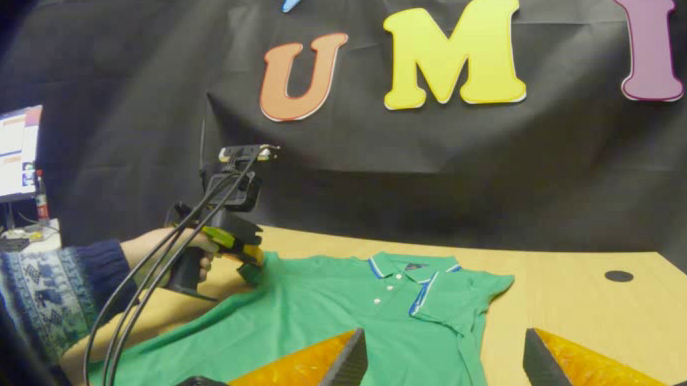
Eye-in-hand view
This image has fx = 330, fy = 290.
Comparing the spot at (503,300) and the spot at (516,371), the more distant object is the spot at (503,300).
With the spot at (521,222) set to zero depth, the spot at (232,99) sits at 43 cm.
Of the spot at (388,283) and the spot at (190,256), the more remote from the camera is the spot at (388,283).
